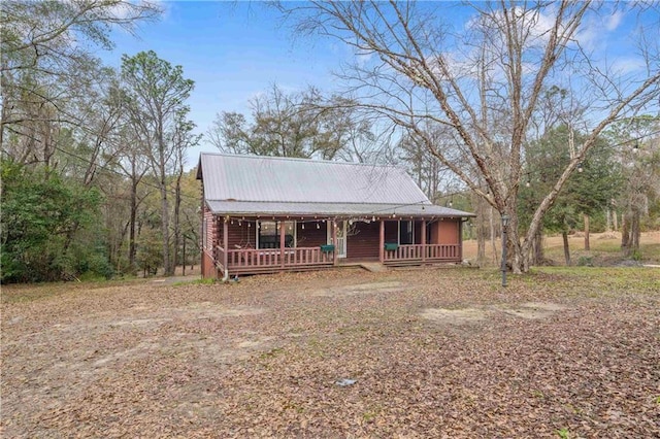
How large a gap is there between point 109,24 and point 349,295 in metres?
10.6

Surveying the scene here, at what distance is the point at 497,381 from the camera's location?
13.6 ft

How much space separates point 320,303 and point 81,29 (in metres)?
10.5

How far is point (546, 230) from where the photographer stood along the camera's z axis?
2116 cm

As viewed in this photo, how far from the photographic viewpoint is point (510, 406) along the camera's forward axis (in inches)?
142

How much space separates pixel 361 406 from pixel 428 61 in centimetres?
1126

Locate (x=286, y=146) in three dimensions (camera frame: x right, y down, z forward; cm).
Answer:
(-337, -559, 2744)

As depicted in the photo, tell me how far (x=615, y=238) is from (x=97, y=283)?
39.5 metres

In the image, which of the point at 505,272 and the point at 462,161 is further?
the point at 462,161

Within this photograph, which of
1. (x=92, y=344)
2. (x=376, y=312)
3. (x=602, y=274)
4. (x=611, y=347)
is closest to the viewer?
(x=611, y=347)

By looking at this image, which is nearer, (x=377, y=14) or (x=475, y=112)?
(x=377, y=14)

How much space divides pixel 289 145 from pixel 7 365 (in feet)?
77.2

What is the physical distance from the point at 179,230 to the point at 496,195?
885 inches

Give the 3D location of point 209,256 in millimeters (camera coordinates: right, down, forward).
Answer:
(-5537, 1687, 16453)

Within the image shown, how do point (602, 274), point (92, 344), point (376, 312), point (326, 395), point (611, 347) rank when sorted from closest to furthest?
point (326, 395), point (611, 347), point (92, 344), point (376, 312), point (602, 274)

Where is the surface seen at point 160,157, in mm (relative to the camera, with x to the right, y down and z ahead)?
(-10713, -3940, 22547)

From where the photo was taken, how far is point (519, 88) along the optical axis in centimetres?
1164

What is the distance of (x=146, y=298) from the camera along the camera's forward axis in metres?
10.6

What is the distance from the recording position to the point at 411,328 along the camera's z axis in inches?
256

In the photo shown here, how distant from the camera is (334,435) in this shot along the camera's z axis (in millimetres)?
3305

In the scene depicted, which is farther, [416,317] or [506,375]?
[416,317]

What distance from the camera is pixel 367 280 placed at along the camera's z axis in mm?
12859

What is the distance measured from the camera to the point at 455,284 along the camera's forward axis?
11.2m
